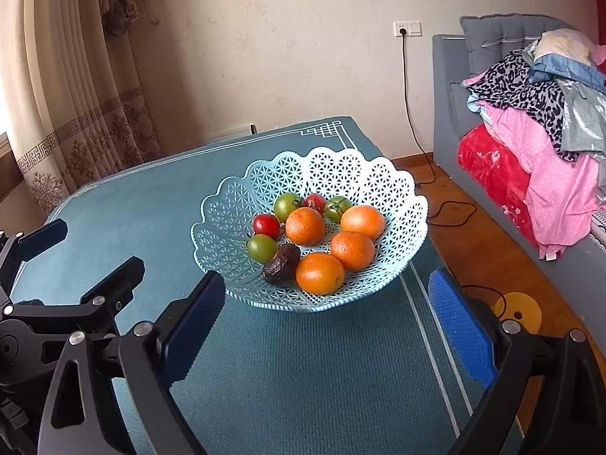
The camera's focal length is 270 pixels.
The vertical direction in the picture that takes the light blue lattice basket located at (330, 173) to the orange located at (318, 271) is down.
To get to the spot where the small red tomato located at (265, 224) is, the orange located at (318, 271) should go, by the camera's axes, 2.2 in to the left, 1.2 in up and 2.5 in forward.
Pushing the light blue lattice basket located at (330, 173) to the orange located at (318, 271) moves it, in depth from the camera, closer
